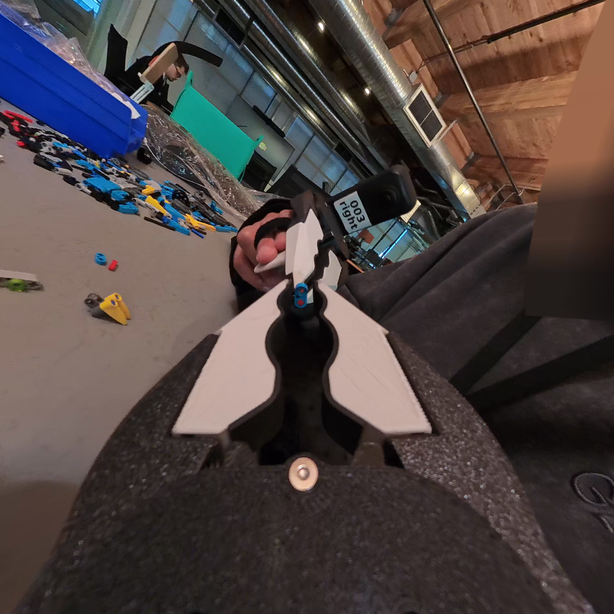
Operator: The surface at (473, 211) or the surface at (530, 495): which one is nearer the camera?
Robot: the surface at (530, 495)
Operator: please estimate depth for the surface at (524, 391)
I need it in cm.
Robot: 20.7 cm
Operator: Let me know the depth of the surface at (339, 41). I need it in cm.
Robot: 311.0 cm
Operator: How far does the camera sit from the surface at (227, 205)? I need it in cm.
Robot: 79.9 cm
